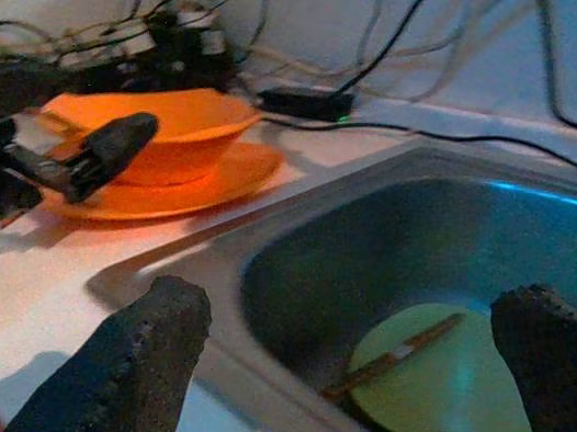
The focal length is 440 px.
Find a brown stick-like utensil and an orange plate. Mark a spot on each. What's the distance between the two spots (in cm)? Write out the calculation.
Brown stick-like utensil: pixel (382, 364), depth ≈ 42.2 cm
Orange plate: pixel (245, 167), depth ≈ 43.1 cm
Gap in the image plane ≈ 23.3 cm
Depth gap = 43.1 − 42.2 = 0.9 cm
Total distance = √(gap in the image plane² + depth gap²) = √(23.3² + 0.9²) = 23.3 cm
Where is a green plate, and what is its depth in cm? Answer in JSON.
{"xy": [450, 399], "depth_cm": 39.5}
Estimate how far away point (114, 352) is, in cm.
6.7
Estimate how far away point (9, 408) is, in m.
0.197
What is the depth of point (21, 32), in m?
0.713
